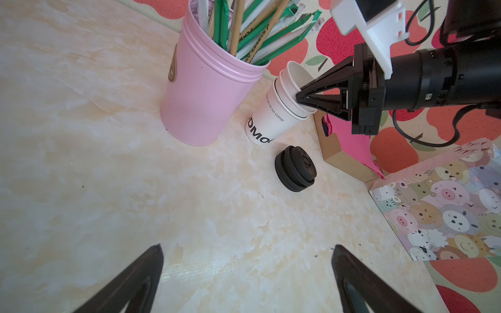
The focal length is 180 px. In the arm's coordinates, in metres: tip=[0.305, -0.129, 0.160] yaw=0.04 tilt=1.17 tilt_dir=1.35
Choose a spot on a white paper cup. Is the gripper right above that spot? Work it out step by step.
White paper cup: at (272, 120)
Where the gripper would land: (176, 273)
Offset right in the picture ≈ 0.102 m
Offset up in the picture ≈ 0.213 m
Picture right, in the arm's axes = (cos(yaw), sin(yaw)) = (cos(0.04), sin(0.04)) = (0.999, 0.040)
Picture up, in the arm's axes = (-sin(yaw), cos(yaw)) = (-0.040, 0.999)
Move = offset right × picture right + offset up × picture up = 0.102 × (0.999, 0.040) + 0.213 × (-0.040, 0.999) = (0.093, 0.217) m
New position = tip + move = (0.305, -0.129) + (0.093, 0.217) = (0.398, 0.088) m
Length of the move = √(0.093² + 0.217²) = 0.236 m
Lined up (within 0.02 m)? 0.236 ≥ 0.02, so no
